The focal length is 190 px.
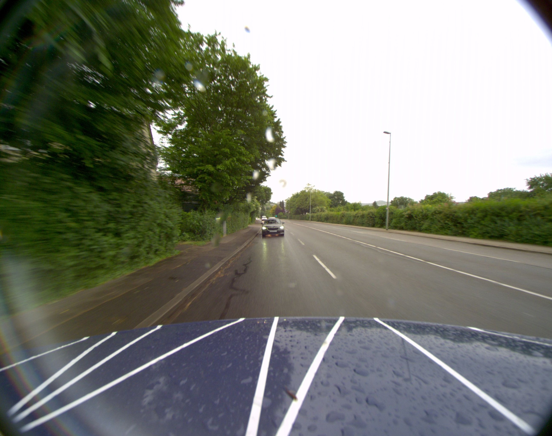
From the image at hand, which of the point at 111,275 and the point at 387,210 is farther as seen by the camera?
the point at 387,210

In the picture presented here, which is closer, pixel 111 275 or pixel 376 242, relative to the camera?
pixel 111 275

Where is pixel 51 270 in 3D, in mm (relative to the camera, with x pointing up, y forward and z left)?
(-848, 3236, 3769)

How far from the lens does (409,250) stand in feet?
31.2

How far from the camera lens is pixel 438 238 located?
557 inches

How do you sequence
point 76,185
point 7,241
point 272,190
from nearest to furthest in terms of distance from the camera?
1. point 7,241
2. point 76,185
3. point 272,190

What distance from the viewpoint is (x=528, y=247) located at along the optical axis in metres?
10.2

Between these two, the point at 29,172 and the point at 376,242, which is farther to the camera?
the point at 376,242

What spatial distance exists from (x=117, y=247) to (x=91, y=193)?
1.31 metres

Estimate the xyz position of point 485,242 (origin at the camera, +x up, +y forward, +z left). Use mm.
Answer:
(-1389, 11944, -12846)

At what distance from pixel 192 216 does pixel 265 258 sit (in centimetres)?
555

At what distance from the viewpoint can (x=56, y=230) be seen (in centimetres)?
322

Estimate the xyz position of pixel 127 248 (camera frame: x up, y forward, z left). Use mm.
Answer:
(-702, 4744, 3671)

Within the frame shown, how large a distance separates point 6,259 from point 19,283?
1.25ft

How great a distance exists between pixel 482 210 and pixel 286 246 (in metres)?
13.4

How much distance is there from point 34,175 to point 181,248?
6.44 meters

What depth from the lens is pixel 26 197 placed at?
3.06 m

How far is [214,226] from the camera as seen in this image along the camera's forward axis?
12.2 m

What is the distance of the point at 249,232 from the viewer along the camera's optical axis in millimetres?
19763

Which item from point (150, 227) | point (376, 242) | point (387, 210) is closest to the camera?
point (150, 227)

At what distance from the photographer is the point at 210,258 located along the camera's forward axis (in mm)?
7433

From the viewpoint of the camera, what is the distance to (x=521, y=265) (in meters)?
6.66

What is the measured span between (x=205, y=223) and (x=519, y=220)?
17.9 metres
